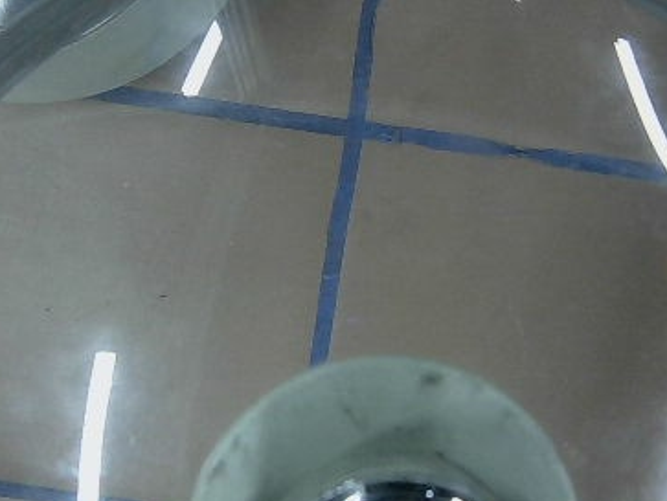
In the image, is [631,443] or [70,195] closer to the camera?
[70,195]

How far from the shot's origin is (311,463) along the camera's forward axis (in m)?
0.145

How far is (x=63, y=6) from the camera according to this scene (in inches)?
7.21

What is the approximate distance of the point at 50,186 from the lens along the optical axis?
437 millimetres

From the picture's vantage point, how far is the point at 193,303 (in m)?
0.476

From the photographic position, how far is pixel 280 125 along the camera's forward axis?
1.545 feet

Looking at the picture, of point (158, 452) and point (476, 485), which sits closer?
point (476, 485)

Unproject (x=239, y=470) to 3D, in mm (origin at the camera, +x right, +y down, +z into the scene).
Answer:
(-16, 38, 146)

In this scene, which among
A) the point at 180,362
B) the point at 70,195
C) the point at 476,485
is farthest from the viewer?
the point at 180,362

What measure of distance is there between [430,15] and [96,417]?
0.281 metres

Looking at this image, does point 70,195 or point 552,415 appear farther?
point 552,415

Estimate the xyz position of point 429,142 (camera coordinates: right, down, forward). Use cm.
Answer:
(5.2, -5.9, 47.1)

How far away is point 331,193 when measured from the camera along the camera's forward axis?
0.475m

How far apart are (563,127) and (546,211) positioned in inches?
1.83

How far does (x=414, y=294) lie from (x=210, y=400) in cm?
12.9

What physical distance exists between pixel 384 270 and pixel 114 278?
0.485 ft

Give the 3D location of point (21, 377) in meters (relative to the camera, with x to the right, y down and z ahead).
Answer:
(-0.164, 0.067, 0.445)

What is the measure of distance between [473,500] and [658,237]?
0.373 meters

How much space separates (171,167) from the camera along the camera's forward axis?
1.531ft

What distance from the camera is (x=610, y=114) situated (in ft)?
1.469

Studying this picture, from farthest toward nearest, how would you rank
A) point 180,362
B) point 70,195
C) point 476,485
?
point 180,362, point 70,195, point 476,485

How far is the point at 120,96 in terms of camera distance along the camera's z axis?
450mm

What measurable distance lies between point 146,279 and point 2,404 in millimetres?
98
